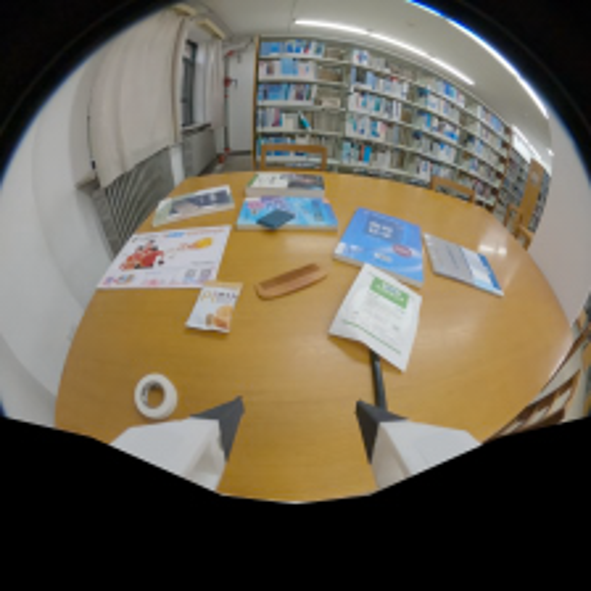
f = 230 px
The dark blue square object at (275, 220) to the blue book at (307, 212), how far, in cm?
10.7 centimeters
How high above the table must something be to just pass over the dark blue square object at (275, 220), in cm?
2.0 centimeters
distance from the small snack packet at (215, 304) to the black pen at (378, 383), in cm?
28.0 centimeters
